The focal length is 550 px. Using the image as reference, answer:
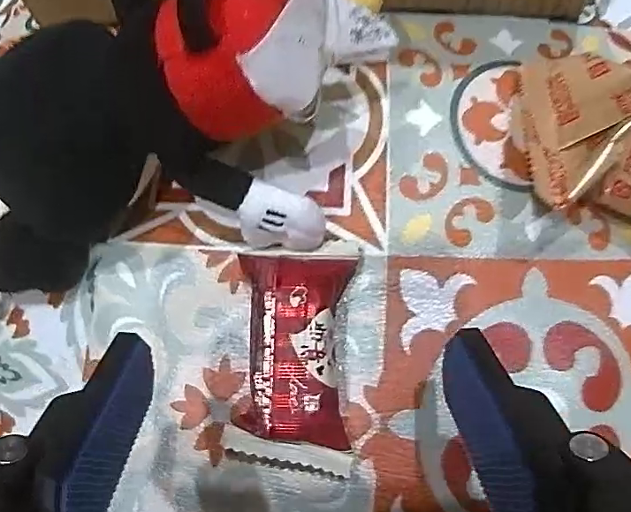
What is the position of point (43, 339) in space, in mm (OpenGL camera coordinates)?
(-90, -30, -165)

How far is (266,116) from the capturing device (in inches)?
5.25

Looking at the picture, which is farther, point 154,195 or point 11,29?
point 11,29

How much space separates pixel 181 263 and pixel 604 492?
0.137 m

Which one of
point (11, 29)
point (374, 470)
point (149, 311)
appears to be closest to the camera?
point (374, 470)

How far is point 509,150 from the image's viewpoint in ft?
0.570

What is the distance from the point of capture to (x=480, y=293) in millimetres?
159

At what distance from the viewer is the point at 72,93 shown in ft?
0.431

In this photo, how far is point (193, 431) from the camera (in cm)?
15.3

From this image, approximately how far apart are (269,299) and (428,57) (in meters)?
0.109

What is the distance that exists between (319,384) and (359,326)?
0.027m

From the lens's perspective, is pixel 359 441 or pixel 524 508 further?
pixel 359 441

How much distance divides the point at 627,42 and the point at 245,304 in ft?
0.593

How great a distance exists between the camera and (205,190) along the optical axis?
14.9cm

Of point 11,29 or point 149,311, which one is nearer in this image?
point 149,311

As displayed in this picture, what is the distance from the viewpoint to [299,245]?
0.511ft

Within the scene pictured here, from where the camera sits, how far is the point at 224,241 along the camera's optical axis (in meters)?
0.171

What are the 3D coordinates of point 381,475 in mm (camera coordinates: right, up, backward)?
(19, -62, -145)

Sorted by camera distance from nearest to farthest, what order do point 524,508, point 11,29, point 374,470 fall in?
point 524,508
point 374,470
point 11,29

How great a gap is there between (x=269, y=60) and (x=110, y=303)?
95mm

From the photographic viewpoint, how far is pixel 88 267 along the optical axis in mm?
172

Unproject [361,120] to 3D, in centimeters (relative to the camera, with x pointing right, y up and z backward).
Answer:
(1.6, 4.6, -18.2)

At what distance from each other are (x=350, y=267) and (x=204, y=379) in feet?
0.178
